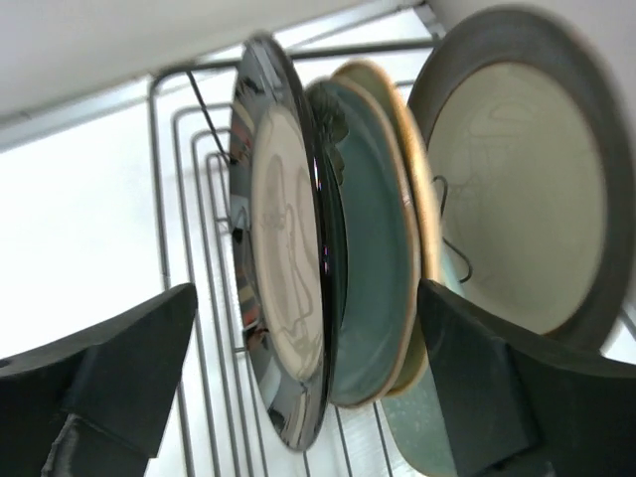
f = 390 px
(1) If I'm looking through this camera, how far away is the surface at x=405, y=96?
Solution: It's 41.3 cm away.
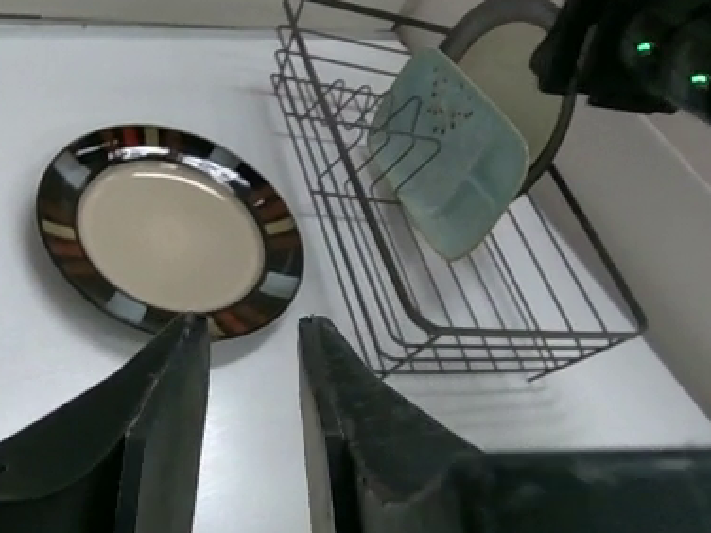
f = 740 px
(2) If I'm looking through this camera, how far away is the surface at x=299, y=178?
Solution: It's 72.2 cm away.
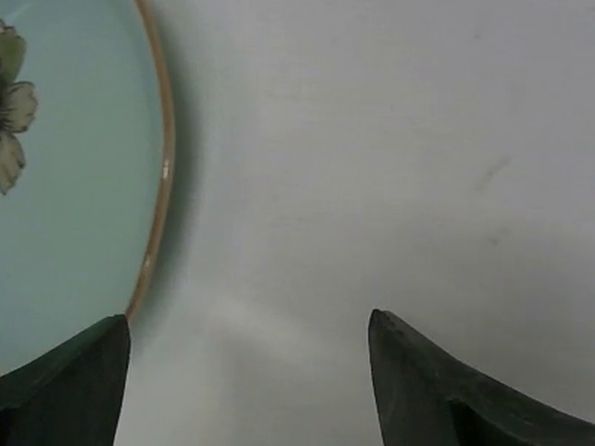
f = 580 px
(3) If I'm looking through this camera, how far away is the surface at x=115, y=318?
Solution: It's 13.6 cm away.
